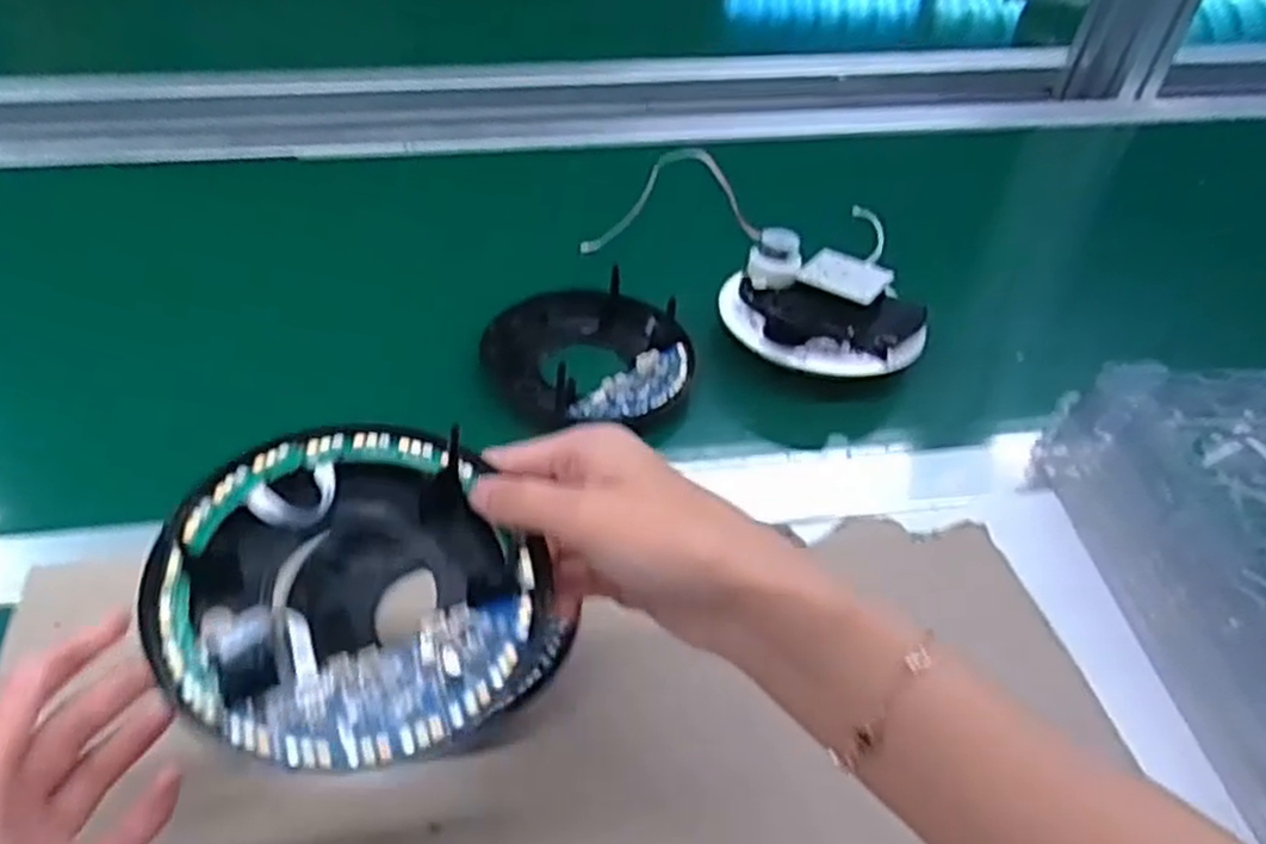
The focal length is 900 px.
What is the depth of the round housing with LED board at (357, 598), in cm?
30.9
